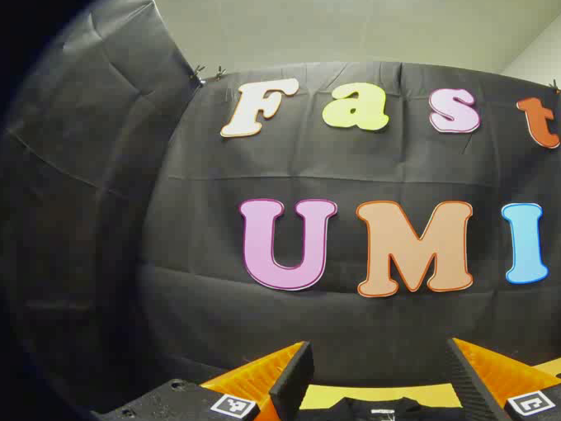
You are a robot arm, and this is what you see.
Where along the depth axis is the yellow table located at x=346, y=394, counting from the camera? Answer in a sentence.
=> In this image, the depth of the yellow table located at x=346, y=394 is roughly 20.9 in.
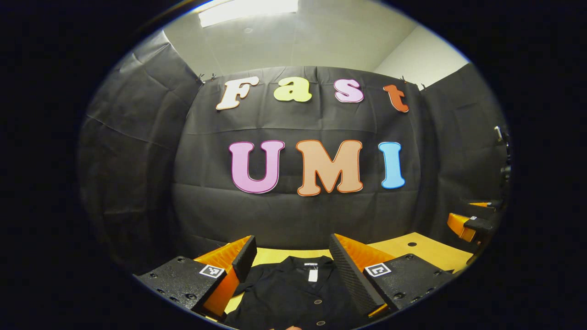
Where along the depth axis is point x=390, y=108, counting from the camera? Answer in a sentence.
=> In this image, the depth of point x=390, y=108 is roughly 26.2 in.
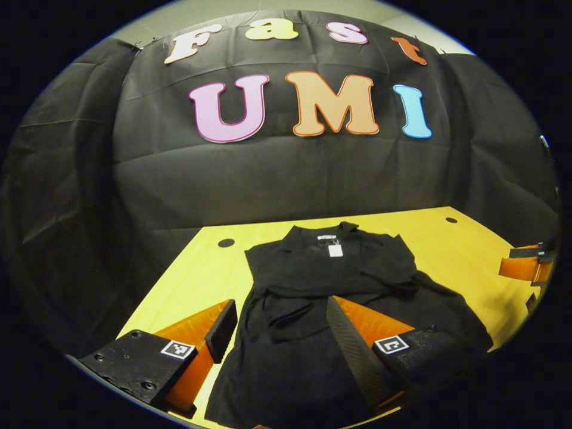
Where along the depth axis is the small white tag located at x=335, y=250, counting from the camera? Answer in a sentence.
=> In this image, the depth of the small white tag located at x=335, y=250 is roughly 17.1 in.
